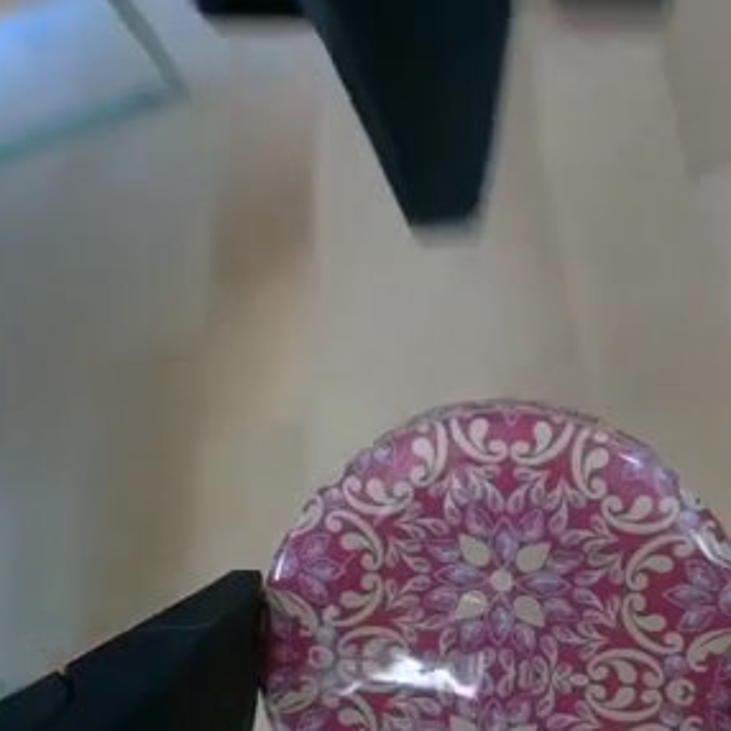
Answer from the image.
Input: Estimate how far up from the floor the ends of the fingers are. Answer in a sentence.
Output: I'd estimate 5.0 inches.
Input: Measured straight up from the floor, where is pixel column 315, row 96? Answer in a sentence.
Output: It's 0.0 inches up.
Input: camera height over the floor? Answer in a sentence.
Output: It's 9.1 inches up.
